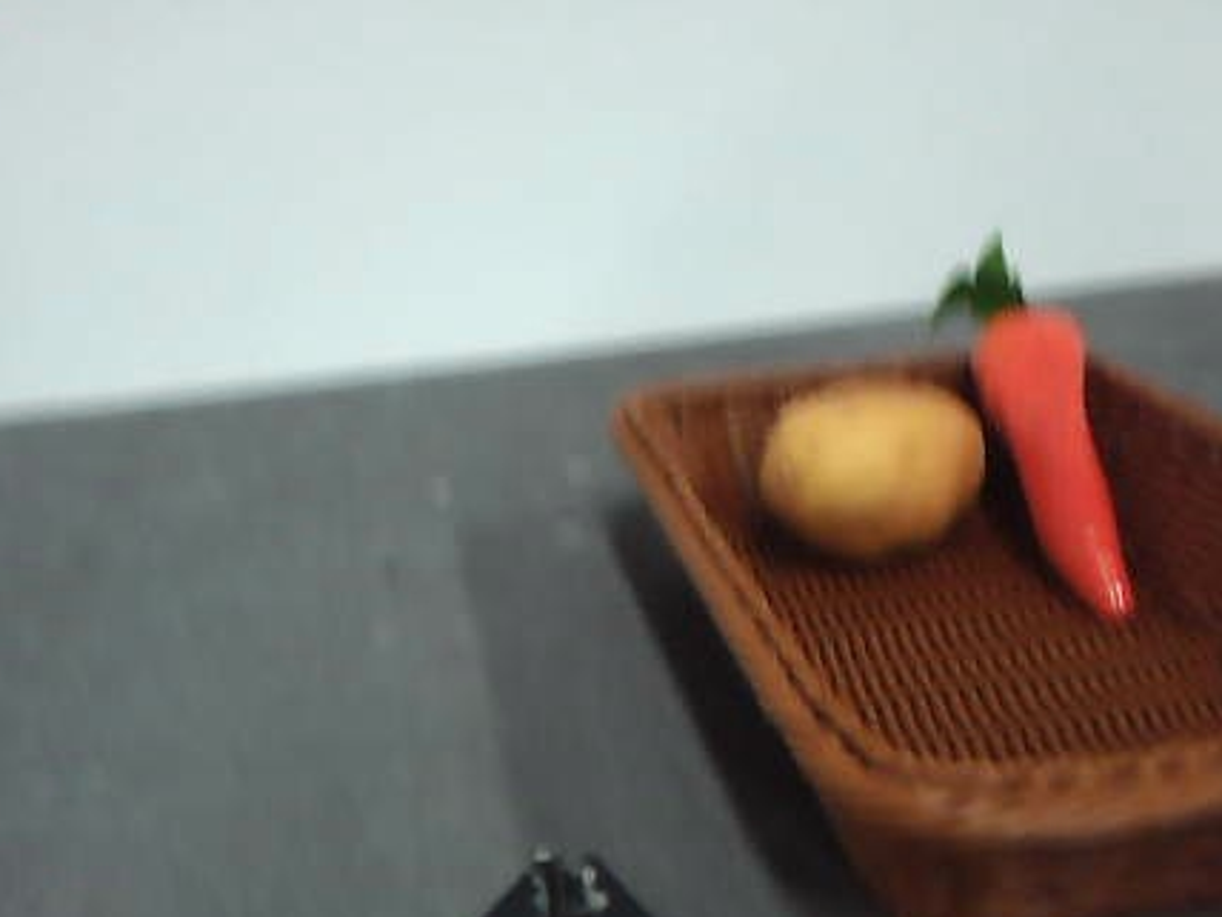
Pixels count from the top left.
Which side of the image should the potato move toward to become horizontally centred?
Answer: left
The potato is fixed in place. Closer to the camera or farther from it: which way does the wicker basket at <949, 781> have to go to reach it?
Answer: farther
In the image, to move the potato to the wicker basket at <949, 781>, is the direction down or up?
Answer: down
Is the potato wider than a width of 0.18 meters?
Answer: No
